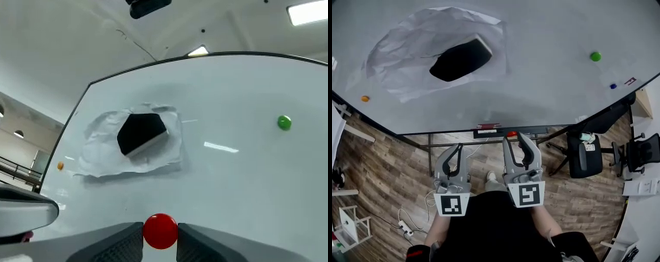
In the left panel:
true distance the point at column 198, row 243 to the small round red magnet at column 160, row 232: 0.046 m
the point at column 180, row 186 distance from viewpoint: 0.222 m
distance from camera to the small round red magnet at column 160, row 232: 0.090 m
